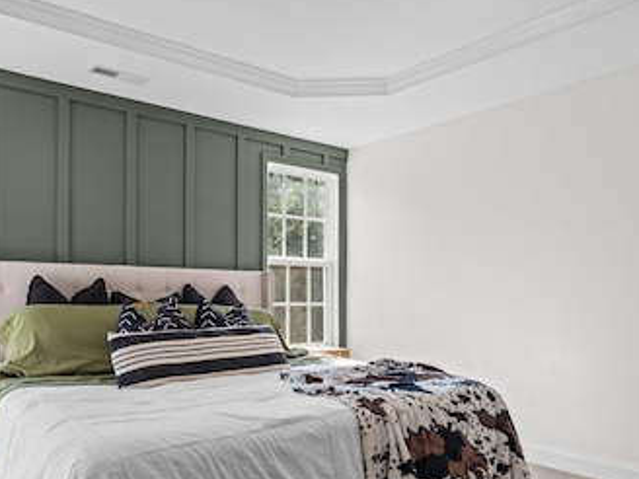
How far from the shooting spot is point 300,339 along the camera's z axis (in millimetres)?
4918

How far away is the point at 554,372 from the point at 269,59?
9.00 ft

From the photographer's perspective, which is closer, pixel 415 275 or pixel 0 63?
pixel 0 63

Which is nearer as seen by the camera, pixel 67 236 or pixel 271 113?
pixel 67 236

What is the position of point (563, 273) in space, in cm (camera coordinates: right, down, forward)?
(159, 24, 368)

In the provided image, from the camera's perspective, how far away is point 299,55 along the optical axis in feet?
11.4

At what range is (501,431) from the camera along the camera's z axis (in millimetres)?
2408

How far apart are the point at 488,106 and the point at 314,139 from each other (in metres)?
1.50

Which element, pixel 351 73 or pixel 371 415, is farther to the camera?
pixel 351 73

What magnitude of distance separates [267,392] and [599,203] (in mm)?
2499

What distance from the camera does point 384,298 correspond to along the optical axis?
4841 millimetres

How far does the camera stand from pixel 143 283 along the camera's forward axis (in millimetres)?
3612

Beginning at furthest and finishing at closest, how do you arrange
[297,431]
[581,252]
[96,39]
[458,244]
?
[458,244] > [581,252] > [96,39] > [297,431]

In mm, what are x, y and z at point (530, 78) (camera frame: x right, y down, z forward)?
(1311, -987, 3636)

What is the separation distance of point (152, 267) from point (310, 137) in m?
1.89

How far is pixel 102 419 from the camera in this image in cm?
172

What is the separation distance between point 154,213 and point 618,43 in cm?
303

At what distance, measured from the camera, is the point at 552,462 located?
3.58 metres

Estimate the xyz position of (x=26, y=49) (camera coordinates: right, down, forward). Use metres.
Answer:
(-1.64, -1.05, 3.09)

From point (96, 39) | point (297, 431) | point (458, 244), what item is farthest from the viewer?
point (458, 244)

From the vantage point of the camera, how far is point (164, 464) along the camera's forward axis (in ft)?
4.76

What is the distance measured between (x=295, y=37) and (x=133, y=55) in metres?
0.93

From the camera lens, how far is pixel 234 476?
5.15 ft
